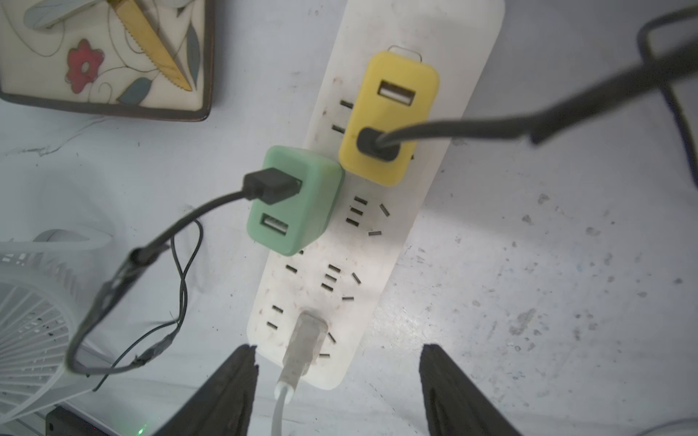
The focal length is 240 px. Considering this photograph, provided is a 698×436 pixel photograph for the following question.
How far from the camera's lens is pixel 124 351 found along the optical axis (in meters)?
0.24

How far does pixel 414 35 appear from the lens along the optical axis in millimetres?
125

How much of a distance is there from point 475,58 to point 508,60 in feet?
0.12

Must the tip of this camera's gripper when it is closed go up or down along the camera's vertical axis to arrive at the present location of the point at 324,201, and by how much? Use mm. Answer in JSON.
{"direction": "up", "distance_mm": 58}

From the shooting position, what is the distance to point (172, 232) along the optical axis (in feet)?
0.23

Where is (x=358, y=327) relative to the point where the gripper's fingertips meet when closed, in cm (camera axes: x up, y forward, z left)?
(-1.3, 5.8, -0.9)

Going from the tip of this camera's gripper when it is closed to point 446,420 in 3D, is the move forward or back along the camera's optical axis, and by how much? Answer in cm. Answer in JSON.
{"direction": "back", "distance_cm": 1.7}

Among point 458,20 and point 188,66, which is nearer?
point 458,20

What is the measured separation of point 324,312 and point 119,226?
8.02 inches

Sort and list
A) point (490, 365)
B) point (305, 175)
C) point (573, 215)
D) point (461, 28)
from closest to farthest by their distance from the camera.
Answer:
point (305, 175)
point (461, 28)
point (573, 215)
point (490, 365)

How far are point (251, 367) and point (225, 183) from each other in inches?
5.42

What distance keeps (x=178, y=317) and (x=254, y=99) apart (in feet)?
0.61

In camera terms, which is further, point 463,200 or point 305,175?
point 463,200

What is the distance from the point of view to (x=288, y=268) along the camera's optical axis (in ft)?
0.52

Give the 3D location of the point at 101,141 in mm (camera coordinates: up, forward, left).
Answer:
(61, 209, 206)

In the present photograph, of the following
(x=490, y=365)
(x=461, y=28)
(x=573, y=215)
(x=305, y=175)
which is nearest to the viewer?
(x=305, y=175)

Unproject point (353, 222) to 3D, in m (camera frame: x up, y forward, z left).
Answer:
(-0.002, 0.144, -0.007)

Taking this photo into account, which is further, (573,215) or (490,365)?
(490,365)

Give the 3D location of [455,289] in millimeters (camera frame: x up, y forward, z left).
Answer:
(-44, 162, -75)

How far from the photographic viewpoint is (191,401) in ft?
0.21

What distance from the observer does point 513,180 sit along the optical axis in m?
0.15

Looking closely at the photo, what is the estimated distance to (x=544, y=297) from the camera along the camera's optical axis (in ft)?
0.50

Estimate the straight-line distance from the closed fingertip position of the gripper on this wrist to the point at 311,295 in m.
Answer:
0.07

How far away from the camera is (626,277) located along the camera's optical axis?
14.1cm

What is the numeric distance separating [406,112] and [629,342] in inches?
7.54

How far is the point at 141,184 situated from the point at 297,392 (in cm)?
20.9

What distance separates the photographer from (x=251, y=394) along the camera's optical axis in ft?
0.29
